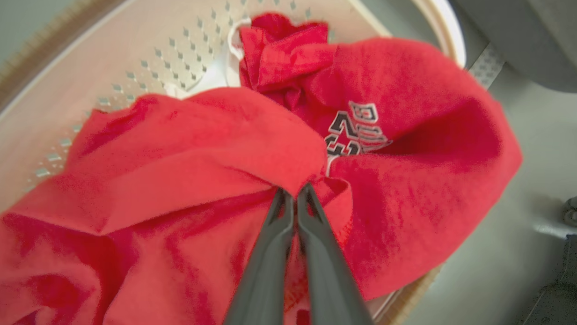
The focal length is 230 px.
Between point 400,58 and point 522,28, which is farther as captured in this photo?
point 522,28

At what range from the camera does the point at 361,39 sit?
0.170 metres

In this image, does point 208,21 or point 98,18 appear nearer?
point 98,18

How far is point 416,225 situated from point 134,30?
0.648 feet

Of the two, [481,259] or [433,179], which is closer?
[433,179]

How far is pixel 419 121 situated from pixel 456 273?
12.31 inches

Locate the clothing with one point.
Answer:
[215,147]

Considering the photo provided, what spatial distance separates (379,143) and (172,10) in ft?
0.528

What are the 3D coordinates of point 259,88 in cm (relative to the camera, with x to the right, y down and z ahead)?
(-2.3, -6.0, 18.5)

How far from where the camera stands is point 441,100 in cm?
10.8

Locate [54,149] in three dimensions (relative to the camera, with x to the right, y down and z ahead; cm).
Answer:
(-16.1, -0.9, 15.1)

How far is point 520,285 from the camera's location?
0.321 metres

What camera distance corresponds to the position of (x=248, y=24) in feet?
0.636

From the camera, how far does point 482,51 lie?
0.328 meters

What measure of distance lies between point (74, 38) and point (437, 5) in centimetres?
20.1

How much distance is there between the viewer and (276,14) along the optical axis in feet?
0.636

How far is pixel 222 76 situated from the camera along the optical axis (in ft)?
0.713

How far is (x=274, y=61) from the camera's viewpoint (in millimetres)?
177
